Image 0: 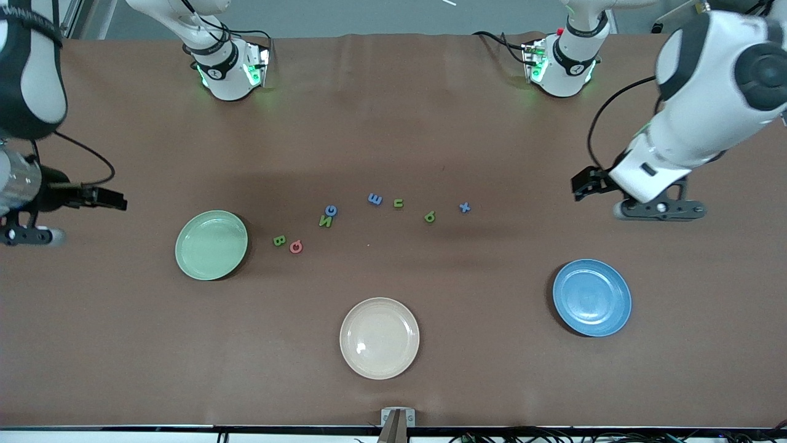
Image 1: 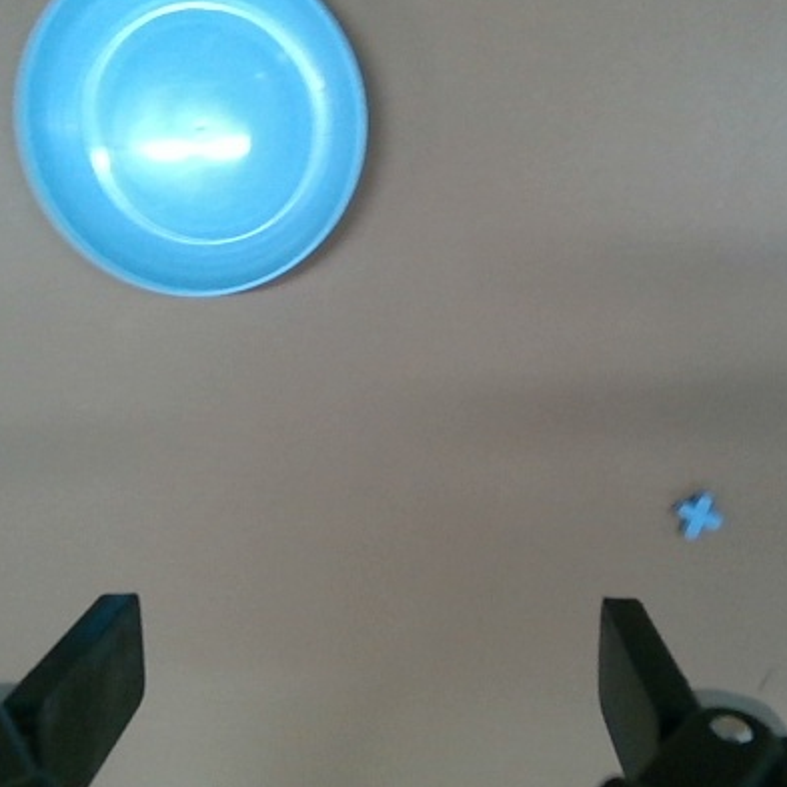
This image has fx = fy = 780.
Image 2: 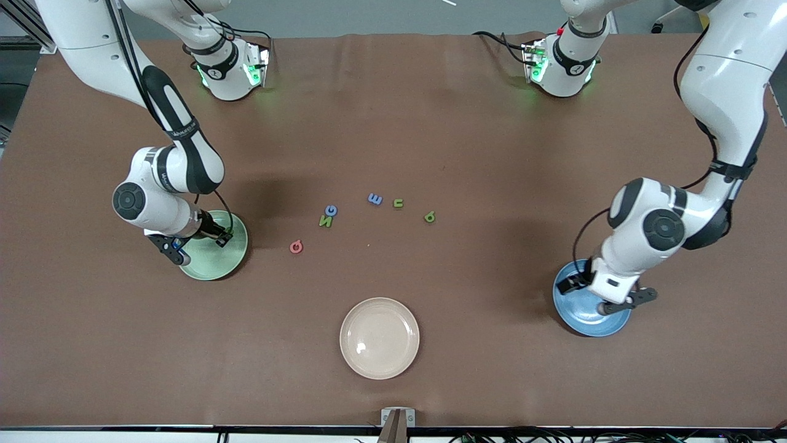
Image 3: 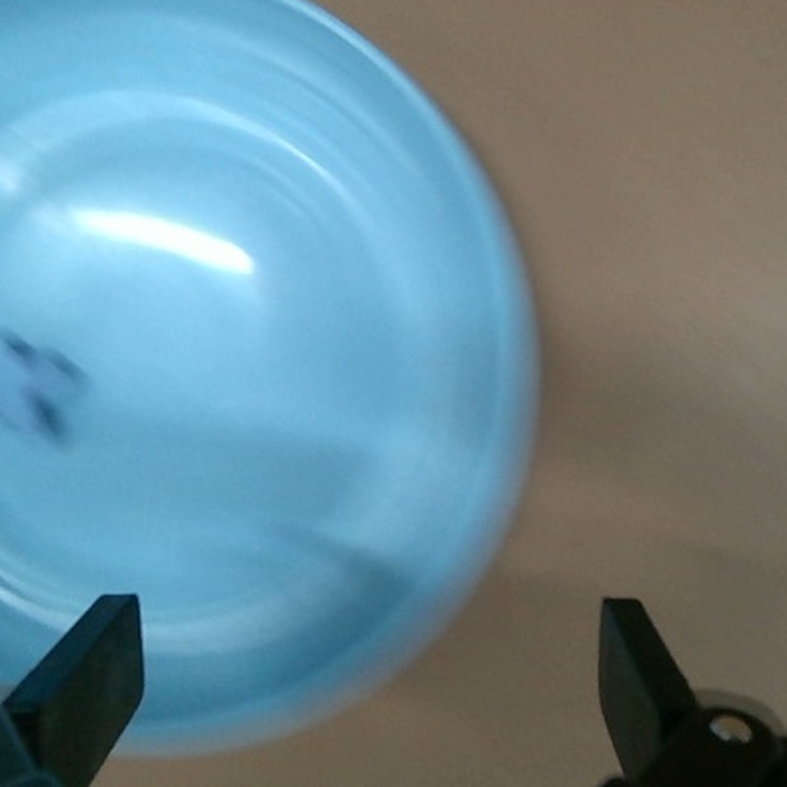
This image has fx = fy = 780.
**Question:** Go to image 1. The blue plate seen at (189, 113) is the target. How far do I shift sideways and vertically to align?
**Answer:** 128 mm left, then 175 mm up.

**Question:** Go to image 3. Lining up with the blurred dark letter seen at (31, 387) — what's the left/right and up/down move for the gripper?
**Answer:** 95 mm left, then 47 mm up.

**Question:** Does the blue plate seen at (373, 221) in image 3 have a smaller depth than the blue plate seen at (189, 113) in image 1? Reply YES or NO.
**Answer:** YES.

